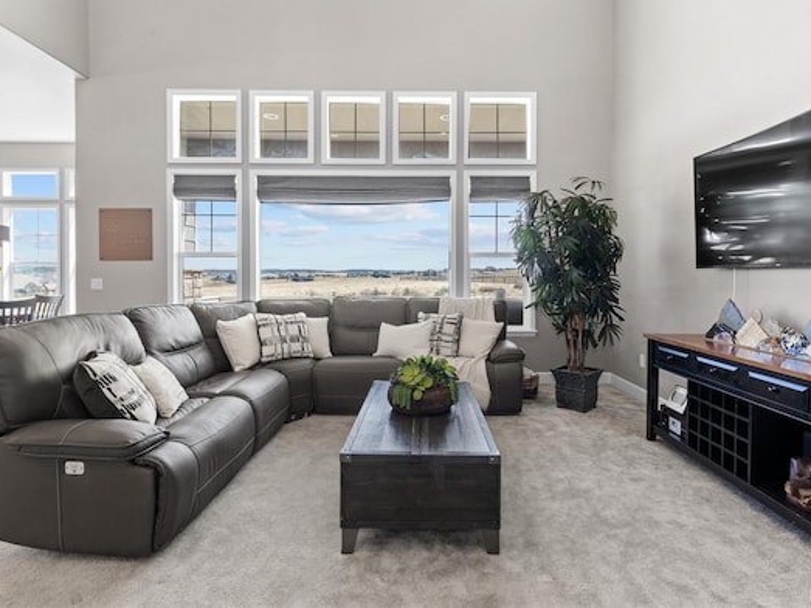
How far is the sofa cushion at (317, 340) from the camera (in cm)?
439.8
